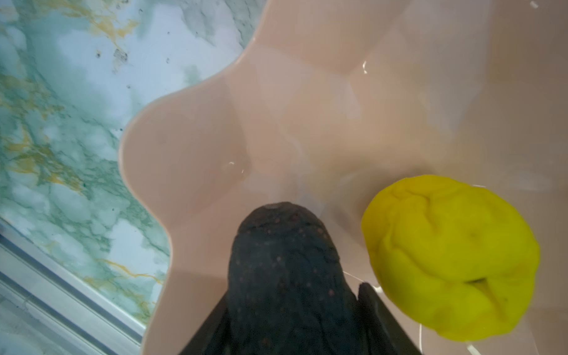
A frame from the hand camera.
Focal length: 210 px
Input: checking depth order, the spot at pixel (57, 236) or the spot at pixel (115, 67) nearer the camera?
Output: The spot at pixel (115, 67).
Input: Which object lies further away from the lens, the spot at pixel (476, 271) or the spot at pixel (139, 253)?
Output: The spot at pixel (139, 253).
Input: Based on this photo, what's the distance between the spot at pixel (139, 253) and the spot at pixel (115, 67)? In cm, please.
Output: 12.5cm.
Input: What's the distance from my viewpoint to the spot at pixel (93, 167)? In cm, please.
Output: 15.9cm.
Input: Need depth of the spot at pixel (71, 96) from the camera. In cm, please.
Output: 15.0cm.
